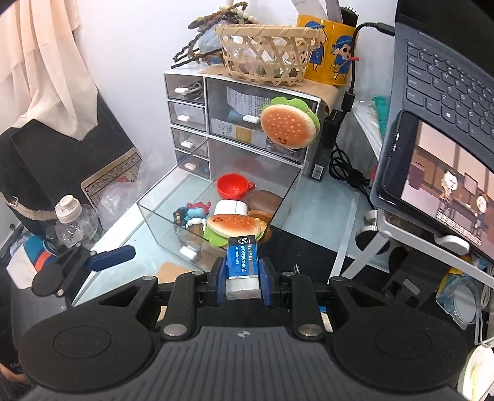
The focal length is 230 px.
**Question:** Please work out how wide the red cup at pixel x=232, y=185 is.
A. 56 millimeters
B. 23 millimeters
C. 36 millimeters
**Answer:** A. 56 millimeters

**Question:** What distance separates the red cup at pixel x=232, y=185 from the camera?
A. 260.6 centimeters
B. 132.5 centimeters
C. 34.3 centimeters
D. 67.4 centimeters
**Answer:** C. 34.3 centimeters

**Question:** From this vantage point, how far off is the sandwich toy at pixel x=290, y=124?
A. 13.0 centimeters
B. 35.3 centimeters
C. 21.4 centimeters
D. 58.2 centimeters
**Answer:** C. 21.4 centimeters

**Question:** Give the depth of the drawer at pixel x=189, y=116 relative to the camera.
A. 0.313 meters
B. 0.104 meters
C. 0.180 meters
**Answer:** A. 0.313 meters

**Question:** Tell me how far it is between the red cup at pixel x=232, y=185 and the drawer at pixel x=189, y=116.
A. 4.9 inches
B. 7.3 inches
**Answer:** A. 4.9 inches

